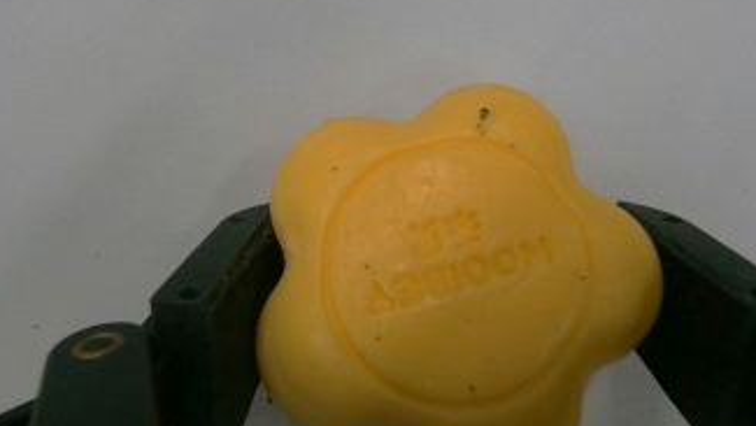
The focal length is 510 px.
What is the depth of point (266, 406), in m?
0.099
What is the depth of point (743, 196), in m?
0.111
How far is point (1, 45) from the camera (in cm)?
12.0
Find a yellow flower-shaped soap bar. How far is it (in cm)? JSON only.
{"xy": [471, 285], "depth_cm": 6.3}
